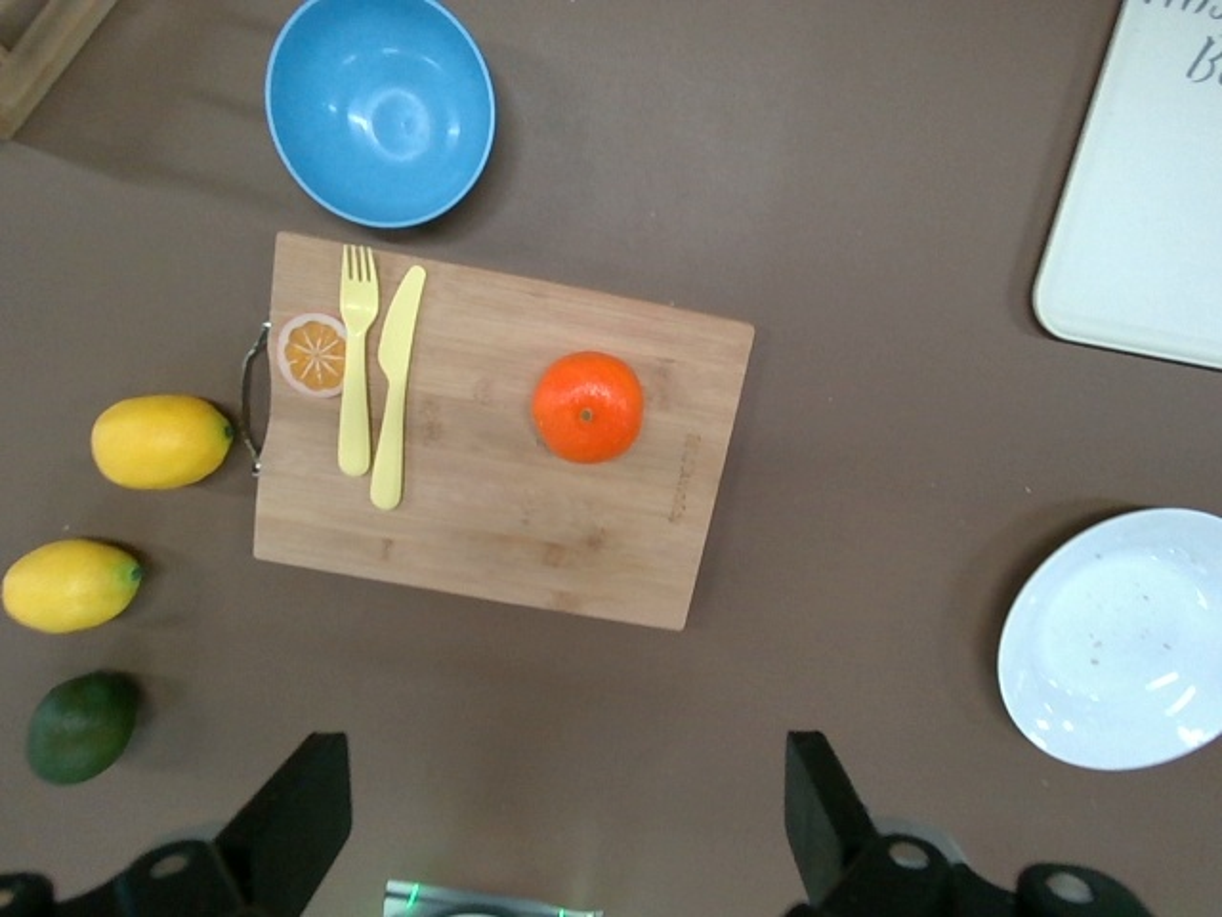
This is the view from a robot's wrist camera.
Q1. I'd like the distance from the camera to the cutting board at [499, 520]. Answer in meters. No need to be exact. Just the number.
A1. 0.55

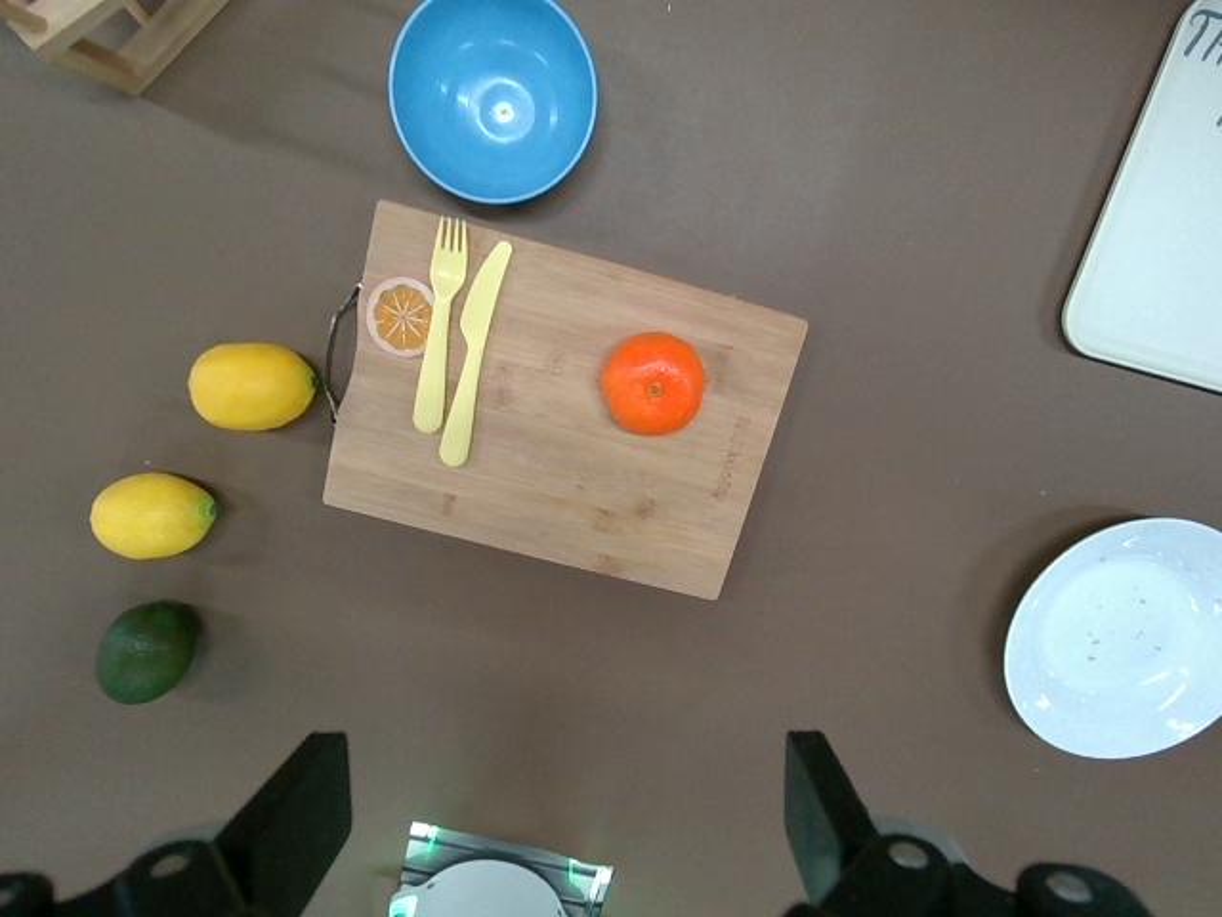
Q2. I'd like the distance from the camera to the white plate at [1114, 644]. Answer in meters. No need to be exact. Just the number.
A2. 0.64

